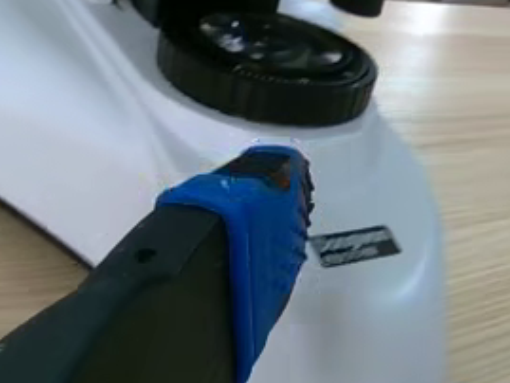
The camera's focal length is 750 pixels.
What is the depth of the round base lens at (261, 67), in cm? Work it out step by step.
Actual size: about 6.1 cm
Edge pixels: (156, 56), (376, 79)
Size in the image = sqrt((376 - 156)^2 + (79 - 56)^2) = 221 px
Distance from the camera = focal length * actual size / size in the image = 750 * 6.1 / 221 = 20.7 cm
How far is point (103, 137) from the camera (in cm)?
20.2
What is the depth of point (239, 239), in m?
0.11
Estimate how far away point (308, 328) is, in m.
0.17
